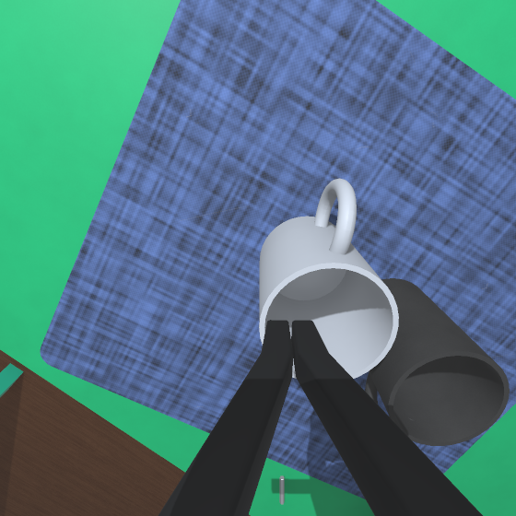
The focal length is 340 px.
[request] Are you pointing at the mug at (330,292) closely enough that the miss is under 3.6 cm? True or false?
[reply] False.
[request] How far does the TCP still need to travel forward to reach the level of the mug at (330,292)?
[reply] 16.1 cm.
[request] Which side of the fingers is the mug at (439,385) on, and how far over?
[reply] Right by 12.1 cm.
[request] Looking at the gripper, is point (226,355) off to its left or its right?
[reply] Left.
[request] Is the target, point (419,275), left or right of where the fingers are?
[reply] Right.
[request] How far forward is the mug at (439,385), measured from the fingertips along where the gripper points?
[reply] 10.7 cm.
